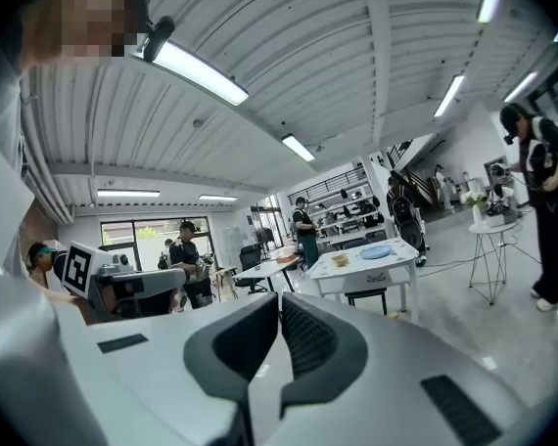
Question: how far away is the table seen at (367, 266) from the camera in this shot
Answer: 0.84 m

Question: which of the chair seen at (368, 294) and the spot at pixel (186, 174) does the camera see from farther away
Answer: The spot at pixel (186, 174)

Question: distance camera the spot at pixel (335, 159)
Answer: 4.06 m

Question: Quick one: depth of the spot at pixel (217, 132)?
Answer: 1.98 m

Question: Give me the depth of the spot at pixel (240, 138).
Answer: 2.30 m

Question: The spot at pixel (335, 136) and the chair seen at (368, 294): distance?
Answer: 2.70 m

Question: How much farther from the viewer is the spot at pixel (196, 209) than the spot at pixel (389, 233)?
Answer: 1.63 m

Question: Estimate how far from the lens the spot at pixel (335, 136) is.
Answer: 2.49 m

